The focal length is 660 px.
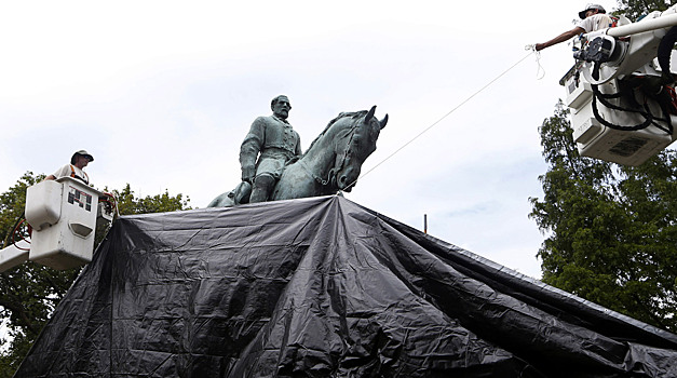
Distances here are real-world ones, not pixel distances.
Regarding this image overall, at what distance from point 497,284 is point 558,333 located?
491mm

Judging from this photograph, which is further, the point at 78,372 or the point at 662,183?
the point at 662,183

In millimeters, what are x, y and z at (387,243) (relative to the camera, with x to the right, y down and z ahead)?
(302, 339, 4137)

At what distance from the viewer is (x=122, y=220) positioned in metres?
5.14

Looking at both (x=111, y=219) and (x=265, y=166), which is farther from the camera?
(x=265, y=166)

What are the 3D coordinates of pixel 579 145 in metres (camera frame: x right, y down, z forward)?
(1.90, -0.34, 5.24)

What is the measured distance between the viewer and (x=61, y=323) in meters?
4.74

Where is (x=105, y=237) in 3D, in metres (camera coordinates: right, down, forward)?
(-1.81, 0.37, 5.16)

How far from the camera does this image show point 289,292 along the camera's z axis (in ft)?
13.1

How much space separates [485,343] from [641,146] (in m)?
2.52

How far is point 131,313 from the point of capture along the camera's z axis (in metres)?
4.52

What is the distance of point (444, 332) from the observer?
3.48 metres

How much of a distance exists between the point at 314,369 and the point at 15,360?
1564 cm

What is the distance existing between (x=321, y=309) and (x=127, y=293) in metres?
1.62

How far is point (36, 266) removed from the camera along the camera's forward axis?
16.4m

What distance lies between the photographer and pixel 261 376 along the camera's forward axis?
11.9 feet

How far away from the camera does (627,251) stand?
14.2 meters

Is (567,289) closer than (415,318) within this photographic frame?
No

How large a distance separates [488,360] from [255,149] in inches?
166

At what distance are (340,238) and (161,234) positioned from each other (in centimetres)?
146

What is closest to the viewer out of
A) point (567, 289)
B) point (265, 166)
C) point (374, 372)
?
point (374, 372)

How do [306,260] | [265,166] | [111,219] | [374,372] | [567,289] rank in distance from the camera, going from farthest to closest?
[567,289], [265,166], [111,219], [306,260], [374,372]

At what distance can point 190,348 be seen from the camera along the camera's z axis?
161 inches
